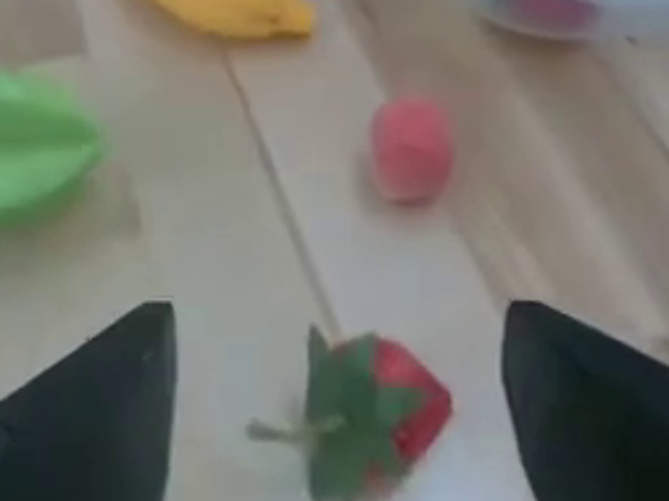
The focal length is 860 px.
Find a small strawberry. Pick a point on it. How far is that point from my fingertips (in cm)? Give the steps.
Where the fingertips would meet: pixel (345, 335), depth ≈ 10.9 cm
Small strawberry: pixel (377, 404), depth ≈ 19.1 cm
Forward = object depth - fingertip depth = 19.1 - 10.9 = 8.2 cm
Right of the fingertips ≈ 1.5 cm
Down from the fingertips ≈ 3.0 cm
Total distance = √(forward² + right² + down²) = √(8.2² + 1.5² + 3.0²) = 8.9 cm
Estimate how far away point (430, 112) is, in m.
0.245
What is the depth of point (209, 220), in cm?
25.0
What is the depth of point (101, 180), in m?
0.257
